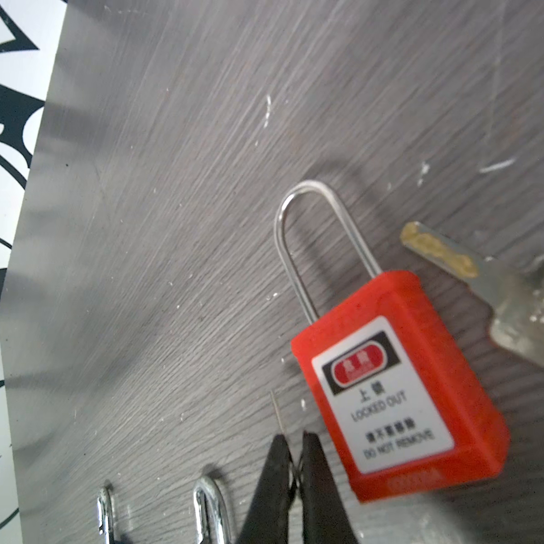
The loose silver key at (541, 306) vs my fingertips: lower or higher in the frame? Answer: Higher.
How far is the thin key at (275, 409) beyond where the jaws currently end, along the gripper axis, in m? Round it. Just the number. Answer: 0.03
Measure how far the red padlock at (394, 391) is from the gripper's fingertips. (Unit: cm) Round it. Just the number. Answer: 4
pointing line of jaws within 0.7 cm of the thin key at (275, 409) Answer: No.
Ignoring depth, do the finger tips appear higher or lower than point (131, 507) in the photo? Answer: Higher.
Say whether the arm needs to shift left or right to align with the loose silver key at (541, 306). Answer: right
